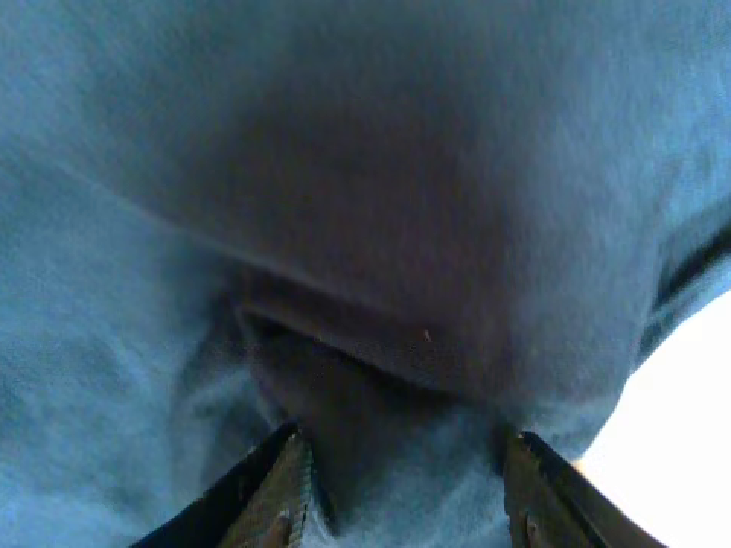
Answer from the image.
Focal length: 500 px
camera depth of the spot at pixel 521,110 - 8 centimetres
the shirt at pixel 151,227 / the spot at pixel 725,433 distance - 15 centimetres
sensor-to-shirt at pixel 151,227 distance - 9 centimetres
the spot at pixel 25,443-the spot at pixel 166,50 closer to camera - The spot at pixel 166,50
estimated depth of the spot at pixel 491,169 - 9 centimetres
